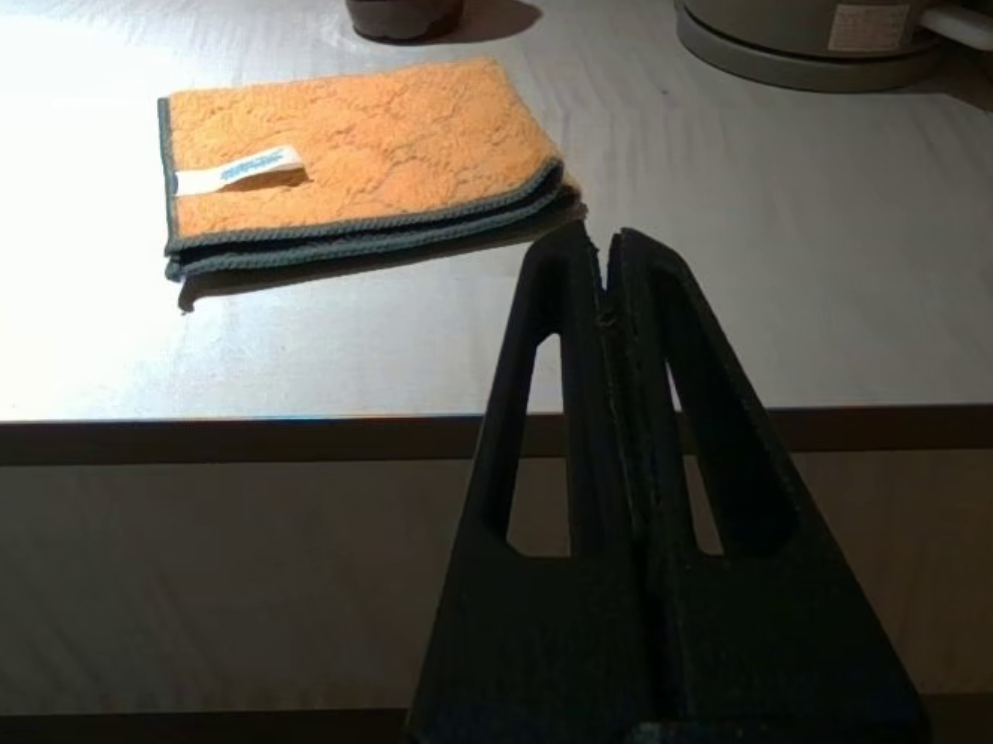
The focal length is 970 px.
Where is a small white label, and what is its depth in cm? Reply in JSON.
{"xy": [273, 160], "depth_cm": 37.4}
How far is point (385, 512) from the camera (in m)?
0.317
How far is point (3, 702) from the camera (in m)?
0.378
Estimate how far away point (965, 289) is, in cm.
34.3
